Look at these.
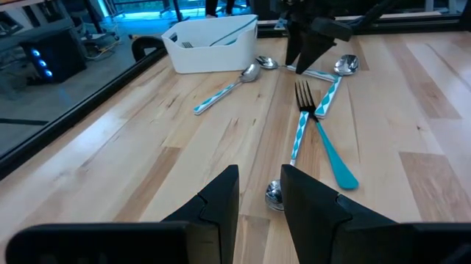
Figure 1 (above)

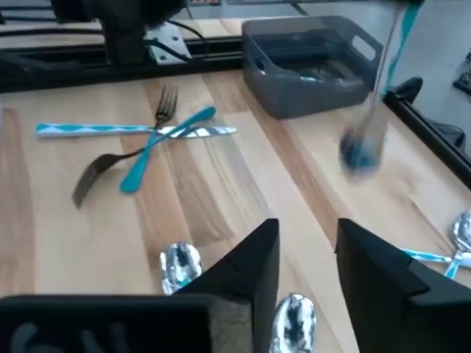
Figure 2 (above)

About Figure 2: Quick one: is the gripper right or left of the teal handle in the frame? right
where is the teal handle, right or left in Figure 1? right
